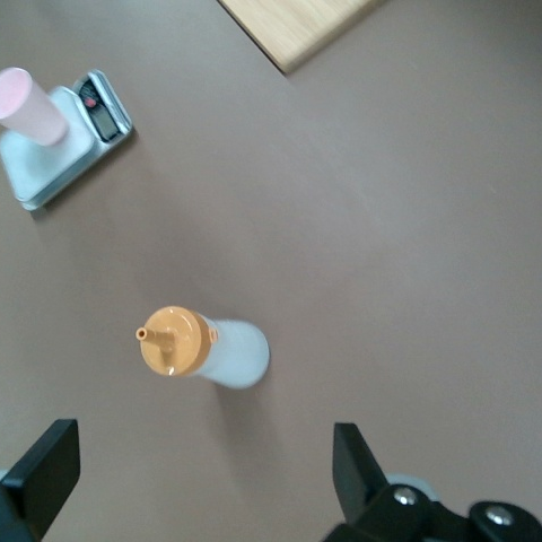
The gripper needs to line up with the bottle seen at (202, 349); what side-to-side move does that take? 0.015 m to the left
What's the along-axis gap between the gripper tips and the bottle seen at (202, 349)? Roughly 0.162 m
